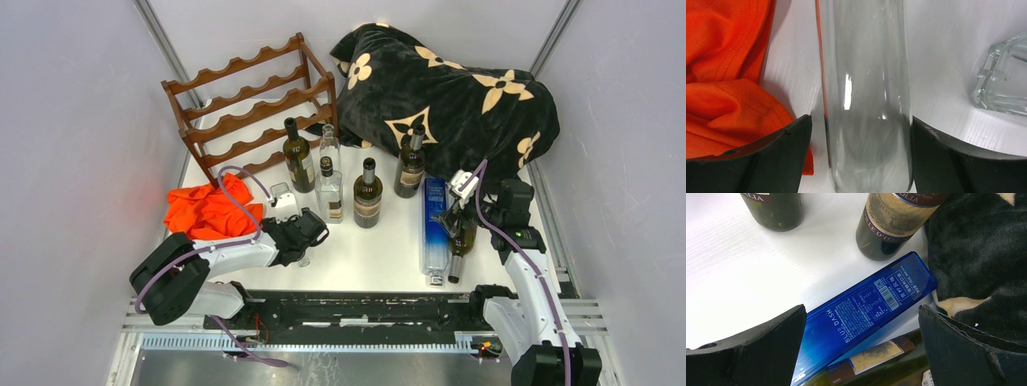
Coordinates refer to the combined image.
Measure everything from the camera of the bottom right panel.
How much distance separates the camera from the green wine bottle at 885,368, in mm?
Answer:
209 millimeters
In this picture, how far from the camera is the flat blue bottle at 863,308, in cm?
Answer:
22.9 centimeters
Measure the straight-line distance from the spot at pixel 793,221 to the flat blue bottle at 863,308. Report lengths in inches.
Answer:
6.4 inches
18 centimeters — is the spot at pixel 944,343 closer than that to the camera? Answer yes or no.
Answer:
yes
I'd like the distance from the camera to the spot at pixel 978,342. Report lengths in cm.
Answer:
7.6 centimeters
